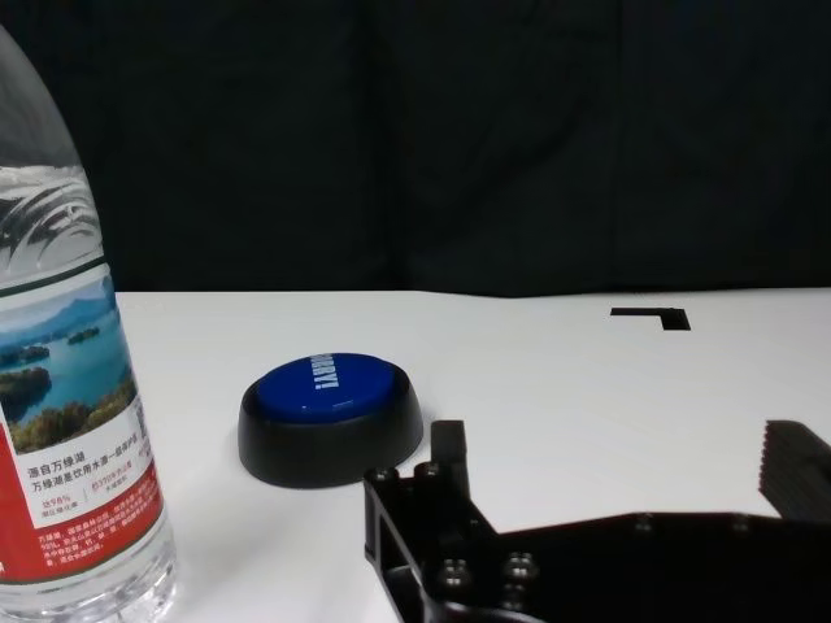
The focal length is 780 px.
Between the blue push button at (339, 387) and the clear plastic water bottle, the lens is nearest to the clear plastic water bottle.
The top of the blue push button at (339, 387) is 4.1 cm above the table.
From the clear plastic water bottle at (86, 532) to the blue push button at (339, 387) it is 13.4 cm.
